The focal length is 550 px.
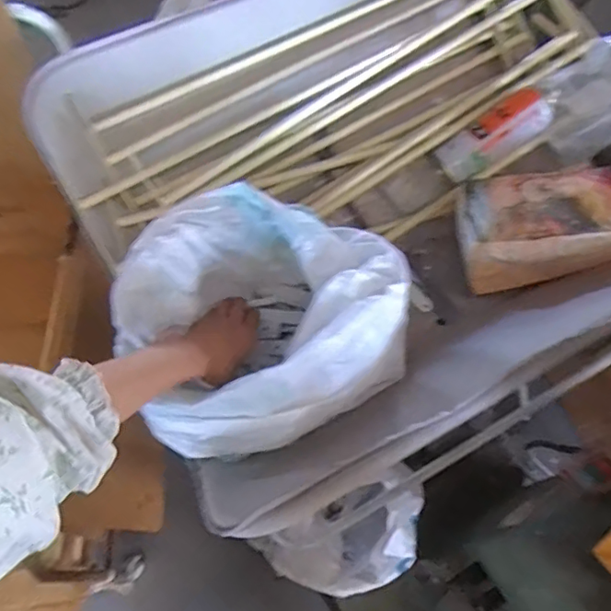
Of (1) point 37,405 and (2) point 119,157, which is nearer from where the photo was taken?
(1) point 37,405

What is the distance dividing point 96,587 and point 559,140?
3.794 feet

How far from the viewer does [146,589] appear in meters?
1.234

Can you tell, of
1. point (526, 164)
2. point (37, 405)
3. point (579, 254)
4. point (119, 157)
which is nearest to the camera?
point (37, 405)

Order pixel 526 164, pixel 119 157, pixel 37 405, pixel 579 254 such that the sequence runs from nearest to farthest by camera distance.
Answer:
pixel 37 405 < pixel 579 254 < pixel 119 157 < pixel 526 164

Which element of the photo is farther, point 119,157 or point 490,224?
point 119,157

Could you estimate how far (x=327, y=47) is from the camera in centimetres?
81.9

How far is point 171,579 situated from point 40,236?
0.908m

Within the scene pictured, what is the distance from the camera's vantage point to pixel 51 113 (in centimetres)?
72.6

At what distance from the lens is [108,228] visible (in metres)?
0.737

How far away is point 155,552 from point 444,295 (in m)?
0.922

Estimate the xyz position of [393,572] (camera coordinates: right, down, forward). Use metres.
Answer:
(0.163, 0.497, 1.022)

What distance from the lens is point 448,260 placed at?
77.9 centimetres

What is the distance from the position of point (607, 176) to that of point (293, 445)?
0.514m

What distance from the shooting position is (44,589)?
109.5 centimetres

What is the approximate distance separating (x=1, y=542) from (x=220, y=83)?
2.207ft

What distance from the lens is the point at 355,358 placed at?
0.526 metres

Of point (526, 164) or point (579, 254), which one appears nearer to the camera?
point (579, 254)

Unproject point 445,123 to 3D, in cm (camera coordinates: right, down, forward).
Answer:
(20.0, -25.9, 78.3)

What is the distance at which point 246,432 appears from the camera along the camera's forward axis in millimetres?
531

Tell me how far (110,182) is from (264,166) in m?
0.208

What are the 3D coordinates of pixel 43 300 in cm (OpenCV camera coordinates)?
(-75.8, -1.5, 159.3)

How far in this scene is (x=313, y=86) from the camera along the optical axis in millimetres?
798
